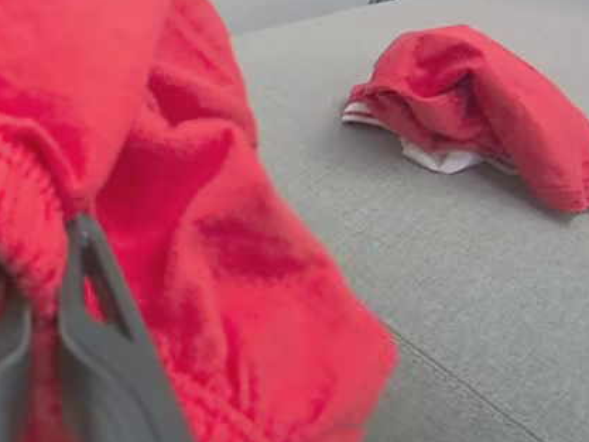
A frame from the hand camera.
Looking through the camera, the cushion at column 544, row 338 is about 17.1 inches away.
Measured in 3D, the distance from the cushion at column 544, row 338 to the spot at pixel column 326, row 161 is 6.5 inches.
Between the spot at pixel column 489, row 304 and the spot at pixel column 7, row 34, the object deeper in the scene is the spot at pixel column 489, row 304.
The spot at pixel column 490, row 420 lies at roughly 15.9 inches from the camera.
The spot at pixel column 307, row 61 and the spot at pixel column 581, row 386 differ in depth, and the closer of them is the spot at pixel column 581, row 386.
The scene depth at the spot at pixel column 326, row 161 is 19.9 inches.
